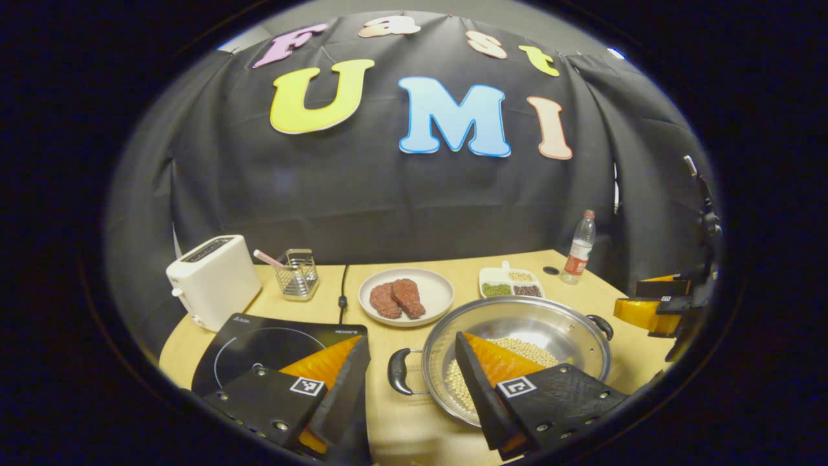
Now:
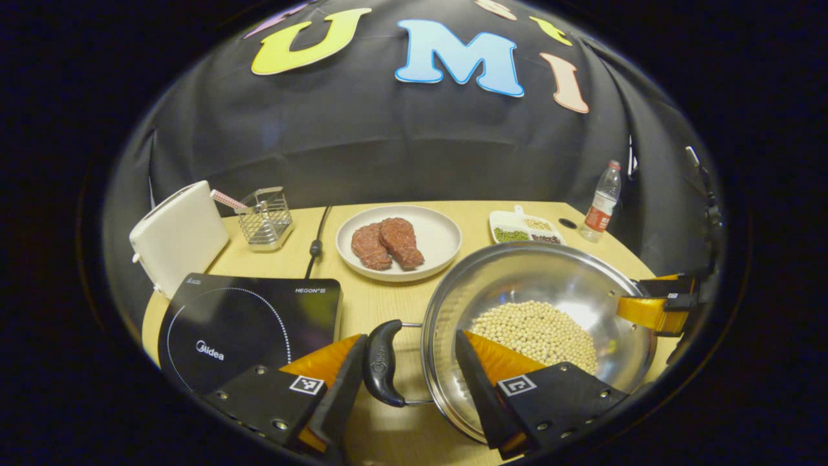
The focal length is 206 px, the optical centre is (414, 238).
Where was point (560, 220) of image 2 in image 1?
[544, 268]
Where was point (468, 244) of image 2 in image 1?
[459, 299]
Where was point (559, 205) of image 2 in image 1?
[546, 253]
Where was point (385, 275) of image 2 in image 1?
[396, 322]
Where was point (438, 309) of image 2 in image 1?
[433, 343]
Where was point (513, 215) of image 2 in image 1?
[500, 270]
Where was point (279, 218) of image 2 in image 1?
[307, 274]
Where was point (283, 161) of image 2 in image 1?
[307, 223]
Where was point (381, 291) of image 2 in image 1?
[394, 333]
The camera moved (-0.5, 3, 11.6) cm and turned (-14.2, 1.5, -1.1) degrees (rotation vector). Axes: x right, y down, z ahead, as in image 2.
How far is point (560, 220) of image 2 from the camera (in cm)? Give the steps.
Match in image 1: (544, 268)
Lens distortion: too large to triangulate
Depth by eye ≈ 46.6 cm
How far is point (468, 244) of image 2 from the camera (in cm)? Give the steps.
Match in image 1: (459, 299)
Lens distortion: too large to triangulate
Depth by eye ≈ 37.5 cm
